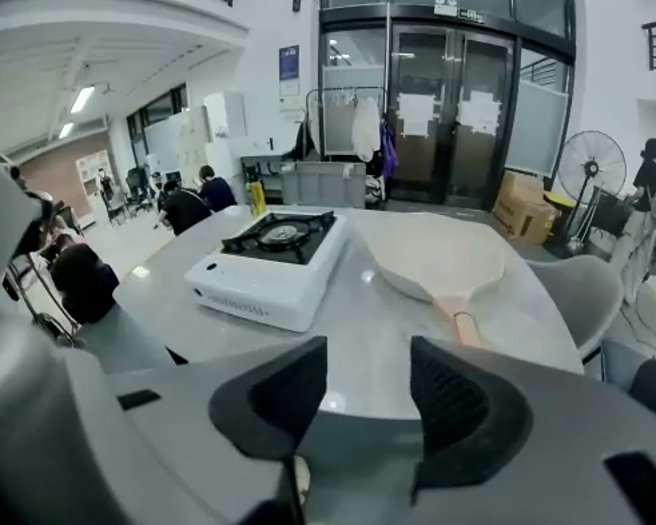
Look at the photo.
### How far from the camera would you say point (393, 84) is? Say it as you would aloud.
One hundred ninety-two centimetres

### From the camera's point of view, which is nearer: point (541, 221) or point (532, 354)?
Point (532, 354)

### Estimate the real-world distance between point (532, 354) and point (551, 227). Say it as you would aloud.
Two hundred fifty centimetres

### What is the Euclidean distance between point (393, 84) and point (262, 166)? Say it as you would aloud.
Two hundred fifteen centimetres

